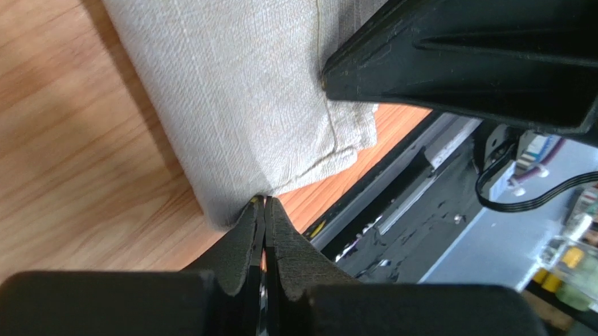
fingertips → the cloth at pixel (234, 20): 7 centimeters.
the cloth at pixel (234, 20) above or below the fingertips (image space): Above.
